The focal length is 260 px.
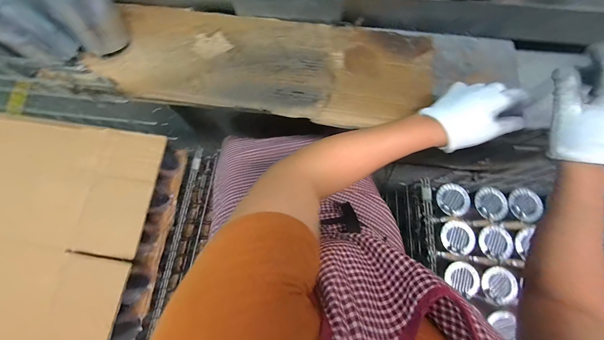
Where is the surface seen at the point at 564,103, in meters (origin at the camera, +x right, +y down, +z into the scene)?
(0.331, -0.084, 0.328)

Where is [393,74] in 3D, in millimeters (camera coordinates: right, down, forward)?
(171, -178, 484)

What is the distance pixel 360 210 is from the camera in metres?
0.536

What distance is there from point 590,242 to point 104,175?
0.864m

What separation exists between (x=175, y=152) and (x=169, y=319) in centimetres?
66.1

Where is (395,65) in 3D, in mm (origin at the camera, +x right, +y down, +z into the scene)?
(175, -197, 489)

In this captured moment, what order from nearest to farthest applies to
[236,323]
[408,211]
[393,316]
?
[236,323] < [393,316] < [408,211]

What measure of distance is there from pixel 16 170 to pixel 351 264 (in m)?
0.820

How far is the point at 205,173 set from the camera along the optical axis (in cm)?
85.2

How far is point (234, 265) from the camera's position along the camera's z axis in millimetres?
176

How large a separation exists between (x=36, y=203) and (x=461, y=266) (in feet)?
3.395

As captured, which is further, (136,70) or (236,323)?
(136,70)

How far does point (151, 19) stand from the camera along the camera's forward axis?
531 mm

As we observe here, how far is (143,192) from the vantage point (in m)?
0.597

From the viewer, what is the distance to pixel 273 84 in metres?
0.491

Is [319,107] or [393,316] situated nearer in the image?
[393,316]

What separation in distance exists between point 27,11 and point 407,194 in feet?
3.180

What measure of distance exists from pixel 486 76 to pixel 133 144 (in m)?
0.763

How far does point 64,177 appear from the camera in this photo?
1.975ft

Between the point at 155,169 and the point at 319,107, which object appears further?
the point at 155,169

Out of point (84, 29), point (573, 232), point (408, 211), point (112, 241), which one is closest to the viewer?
point (573, 232)

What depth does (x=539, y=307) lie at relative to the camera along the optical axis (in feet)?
1.143

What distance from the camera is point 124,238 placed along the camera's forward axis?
1.836ft
